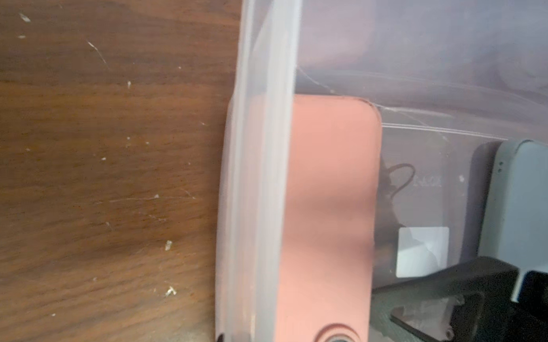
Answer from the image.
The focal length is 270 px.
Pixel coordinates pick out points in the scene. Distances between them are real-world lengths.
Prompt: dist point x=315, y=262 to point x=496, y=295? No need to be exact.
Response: ~9cm

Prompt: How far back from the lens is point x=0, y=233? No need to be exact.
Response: ~10cm

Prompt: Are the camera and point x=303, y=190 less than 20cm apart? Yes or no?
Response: Yes

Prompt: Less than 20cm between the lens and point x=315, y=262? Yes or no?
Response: Yes

